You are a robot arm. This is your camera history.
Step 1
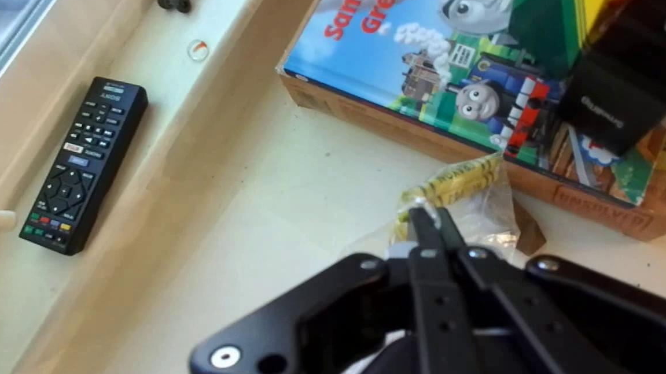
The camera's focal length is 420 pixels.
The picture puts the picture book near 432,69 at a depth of 29.7cm.
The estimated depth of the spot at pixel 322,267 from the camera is 34.2cm.
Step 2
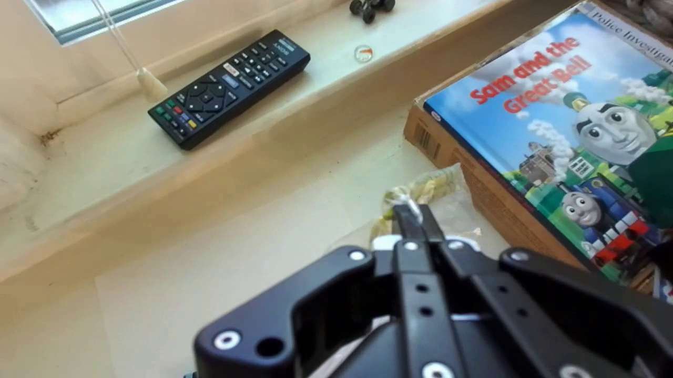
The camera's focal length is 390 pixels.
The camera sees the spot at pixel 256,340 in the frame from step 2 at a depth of 8.6cm.
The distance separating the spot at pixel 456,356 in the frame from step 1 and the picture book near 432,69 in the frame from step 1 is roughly 25.3cm.
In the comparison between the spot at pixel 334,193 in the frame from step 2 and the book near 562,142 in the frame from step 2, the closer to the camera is the book near 562,142 in the frame from step 2.
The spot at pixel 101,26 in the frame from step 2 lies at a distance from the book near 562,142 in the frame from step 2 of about 36.7cm.
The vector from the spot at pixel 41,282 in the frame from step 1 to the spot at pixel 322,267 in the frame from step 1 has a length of 20.5cm.
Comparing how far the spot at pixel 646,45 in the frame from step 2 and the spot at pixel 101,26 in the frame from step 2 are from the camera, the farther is the spot at pixel 646,45 in the frame from step 2.
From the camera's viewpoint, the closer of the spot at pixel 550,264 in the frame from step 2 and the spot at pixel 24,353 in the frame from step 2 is the spot at pixel 550,264 in the frame from step 2.
